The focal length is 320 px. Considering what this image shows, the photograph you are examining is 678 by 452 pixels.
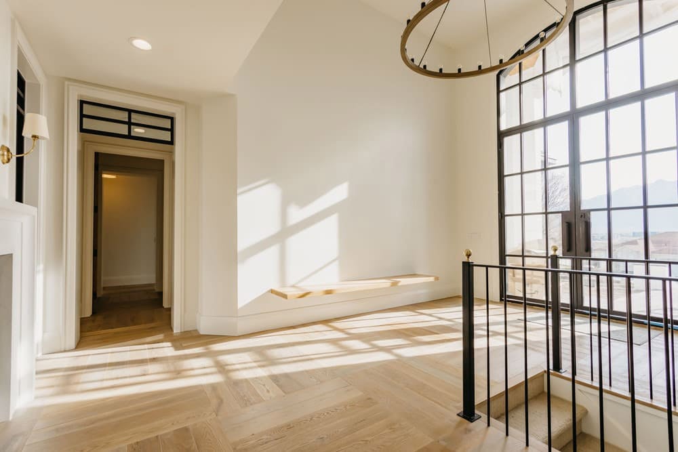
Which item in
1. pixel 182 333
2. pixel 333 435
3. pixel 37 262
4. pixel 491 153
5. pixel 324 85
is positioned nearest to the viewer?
pixel 333 435

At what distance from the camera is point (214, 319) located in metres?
3.44

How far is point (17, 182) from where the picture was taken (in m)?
2.70

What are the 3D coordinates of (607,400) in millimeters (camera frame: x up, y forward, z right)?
(-1291, 2385, 1986)

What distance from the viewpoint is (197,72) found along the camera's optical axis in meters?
2.93

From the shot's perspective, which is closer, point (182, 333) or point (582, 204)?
point (182, 333)

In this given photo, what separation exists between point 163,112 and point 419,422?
381 centimetres

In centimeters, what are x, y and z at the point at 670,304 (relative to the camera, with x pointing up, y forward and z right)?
(-33, 134, 138)

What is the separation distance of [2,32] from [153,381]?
2499 millimetres

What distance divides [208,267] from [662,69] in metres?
5.44

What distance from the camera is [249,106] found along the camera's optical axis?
3.56 m

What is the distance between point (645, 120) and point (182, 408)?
17.5 feet

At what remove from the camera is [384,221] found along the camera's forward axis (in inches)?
183

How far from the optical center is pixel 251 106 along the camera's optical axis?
11.7 ft

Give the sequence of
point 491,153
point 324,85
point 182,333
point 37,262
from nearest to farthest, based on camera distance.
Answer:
1. point 37,262
2. point 182,333
3. point 324,85
4. point 491,153

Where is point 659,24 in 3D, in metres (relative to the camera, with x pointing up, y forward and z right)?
(2.25, 3.60, 3.59)

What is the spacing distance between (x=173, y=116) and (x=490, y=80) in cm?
457

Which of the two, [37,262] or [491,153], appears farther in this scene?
[491,153]

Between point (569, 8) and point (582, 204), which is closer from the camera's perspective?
point (569, 8)

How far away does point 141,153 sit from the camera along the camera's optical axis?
4.04 meters

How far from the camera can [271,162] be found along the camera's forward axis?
145 inches

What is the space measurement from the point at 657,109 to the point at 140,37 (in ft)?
17.0

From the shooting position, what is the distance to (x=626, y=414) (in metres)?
2.29
